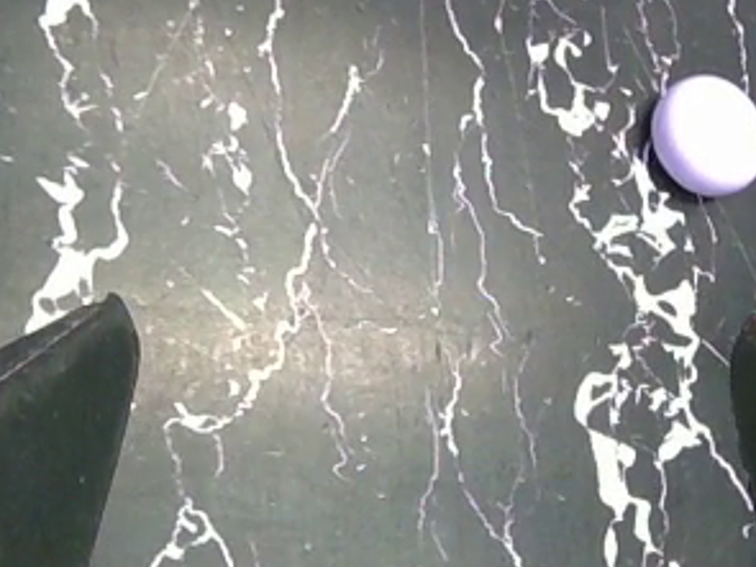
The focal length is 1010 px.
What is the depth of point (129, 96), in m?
0.33
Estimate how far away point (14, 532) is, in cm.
10.9
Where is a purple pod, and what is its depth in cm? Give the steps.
Pixel: (708, 134)
Edge pixels: (692, 75), (722, 197)
Apparent size = √((722 - 692)² + (197 - 75)²) = 126 px
Actual size ≈ 5.0 cm
Depth = focal length · actual size / apparent size = 1010 · 5.0 / 126 = 40.1 cm
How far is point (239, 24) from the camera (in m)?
0.35
